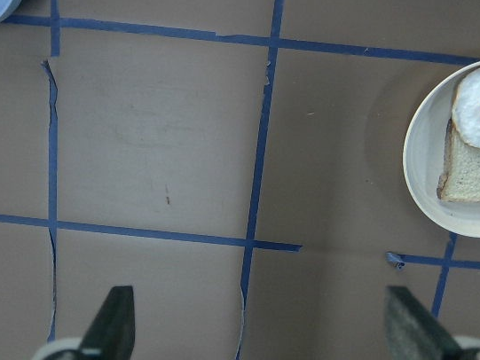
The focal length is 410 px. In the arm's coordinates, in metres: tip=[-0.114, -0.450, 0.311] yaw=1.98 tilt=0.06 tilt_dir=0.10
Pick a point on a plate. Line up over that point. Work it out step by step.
Plate: pixel (475, 220)
Going straight down, the gripper lands at: (241, 152)
Error right in the picture ≈ 0.266 m
Error up in the picture ≈ -0.083 m
Picture right, in the arm's axes = (cos(yaw), sin(yaw)) = (cos(1.98), sin(1.98)) = (-0.398, 0.917)
Picture up, in the arm's axes = (-sin(yaw), cos(yaw)) = (-0.917, -0.398)
Move = error right × picture right + error up × picture up = 0.266 × (-0.398, 0.917) + (-0.083) × (-0.917, -0.398) = (-0.030, 0.277) m
Goal = tip + move = (-0.114, -0.450) + (-0.030, 0.277) = (-0.144, -0.173) m
Length of the move = √((-0.030)² + 0.277²) = 0.279 m
Lined up before the move (within 0.02 m)? 0.279 ≥ 0.02, so no
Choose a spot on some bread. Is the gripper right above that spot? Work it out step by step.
Bread: pixel (473, 177)
Going straight down, the gripper lands at: (241, 152)
Error right in the picture ≈ 0.254 m
Error up in the picture ≈ -0.030 m
Picture right, in the arm's axes = (cos(yaw), sin(yaw)) = (cos(1.98), sin(1.98)) = (-0.398, 0.917)
Picture up, in the arm's axes = (-sin(yaw), cos(yaw)) = (-0.917, -0.398)
Move = error right × picture right + error up × picture up = 0.254 × (-0.398, 0.917) + (-0.030) × (-0.917, -0.398) = (-0.074, 0.245) m
Goal = tip + move = (-0.114, -0.450) + (-0.074, 0.245) = (-0.188, -0.205) m
Length of the move = √((-0.074)² + 0.245²) = 0.256 m
Lined up (within 0.02 m)? 0.256 ≥ 0.02, so no
